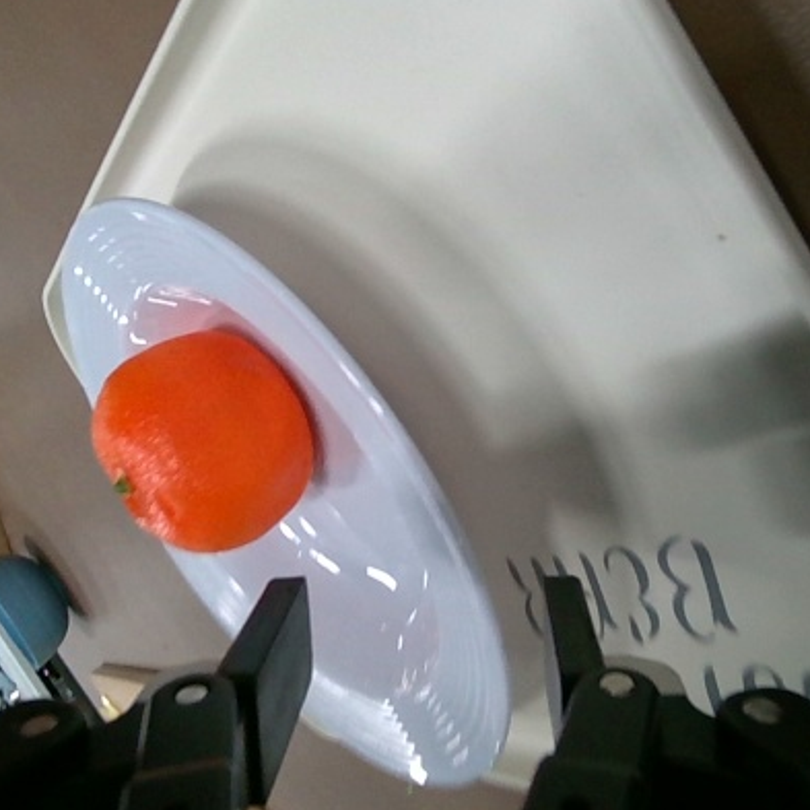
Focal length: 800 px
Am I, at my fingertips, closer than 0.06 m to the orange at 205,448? no
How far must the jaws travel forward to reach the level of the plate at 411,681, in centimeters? ~11 cm
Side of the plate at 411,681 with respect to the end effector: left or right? left
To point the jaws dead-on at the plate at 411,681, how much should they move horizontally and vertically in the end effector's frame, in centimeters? 1 cm to the left, 8 cm down
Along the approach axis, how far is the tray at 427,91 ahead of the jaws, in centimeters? ~3 cm
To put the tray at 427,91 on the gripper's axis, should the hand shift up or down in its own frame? up
